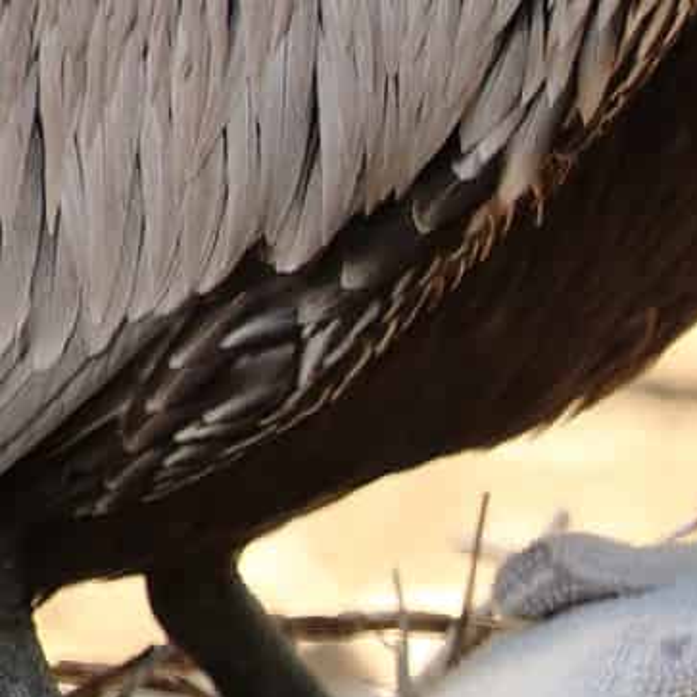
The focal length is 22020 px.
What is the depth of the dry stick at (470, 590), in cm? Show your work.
Opposite edges: (488, 492), (451, 667)
Physical size ≈ 5.1 cm
Apparent size = √((488 − 451)² + (667 − 492)²) = 179 px
Depth = focal length × physical size ÷ apparent size = 22020 × 5.1 ÷ 179 = 627.4 cm
